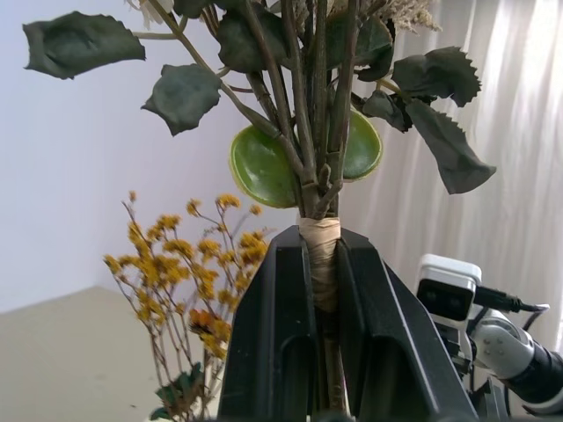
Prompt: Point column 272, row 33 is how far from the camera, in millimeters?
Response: 92mm.

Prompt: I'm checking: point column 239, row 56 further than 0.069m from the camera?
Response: Yes.

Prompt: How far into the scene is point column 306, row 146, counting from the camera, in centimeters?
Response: 8.9cm.

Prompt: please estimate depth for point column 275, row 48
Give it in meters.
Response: 0.092m.

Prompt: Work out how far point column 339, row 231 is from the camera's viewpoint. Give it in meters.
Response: 0.086m.

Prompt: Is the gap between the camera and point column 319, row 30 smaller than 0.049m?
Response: No.

